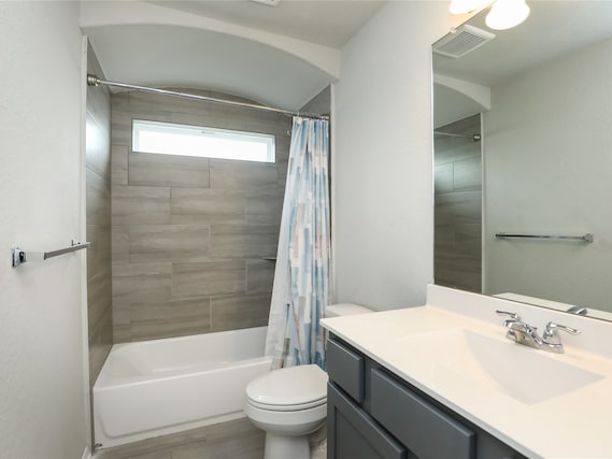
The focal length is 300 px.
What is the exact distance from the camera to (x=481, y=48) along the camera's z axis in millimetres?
1224

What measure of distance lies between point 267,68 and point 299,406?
7.08ft

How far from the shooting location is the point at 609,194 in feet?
2.83

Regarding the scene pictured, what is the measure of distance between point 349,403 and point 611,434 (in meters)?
0.64

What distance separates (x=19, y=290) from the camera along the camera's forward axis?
859 mm

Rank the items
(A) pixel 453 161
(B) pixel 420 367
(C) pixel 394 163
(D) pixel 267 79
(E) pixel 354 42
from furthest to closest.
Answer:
(D) pixel 267 79
(E) pixel 354 42
(C) pixel 394 163
(A) pixel 453 161
(B) pixel 420 367

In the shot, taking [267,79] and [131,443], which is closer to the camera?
[131,443]

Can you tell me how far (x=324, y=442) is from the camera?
1693 millimetres

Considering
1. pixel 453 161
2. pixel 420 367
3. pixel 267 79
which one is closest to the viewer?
pixel 420 367

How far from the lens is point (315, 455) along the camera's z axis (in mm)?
1592

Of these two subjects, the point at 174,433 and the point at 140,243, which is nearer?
the point at 174,433

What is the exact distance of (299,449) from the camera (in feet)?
4.73

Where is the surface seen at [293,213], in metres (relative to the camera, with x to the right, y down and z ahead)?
(-0.09, -0.11, 2.07)

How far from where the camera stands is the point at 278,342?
2.03m

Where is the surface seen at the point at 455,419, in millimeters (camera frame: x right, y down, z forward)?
(316, 403, 630)

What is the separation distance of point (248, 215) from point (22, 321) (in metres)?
1.89

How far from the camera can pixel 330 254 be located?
2.18m

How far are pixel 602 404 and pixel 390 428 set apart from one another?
45 centimetres

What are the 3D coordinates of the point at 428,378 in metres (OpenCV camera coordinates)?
(0.29, 0.36, 0.71)

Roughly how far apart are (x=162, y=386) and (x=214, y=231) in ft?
4.08

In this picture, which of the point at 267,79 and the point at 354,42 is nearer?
the point at 354,42

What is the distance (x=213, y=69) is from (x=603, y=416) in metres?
2.55

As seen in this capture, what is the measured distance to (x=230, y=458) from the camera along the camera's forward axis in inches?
63.2
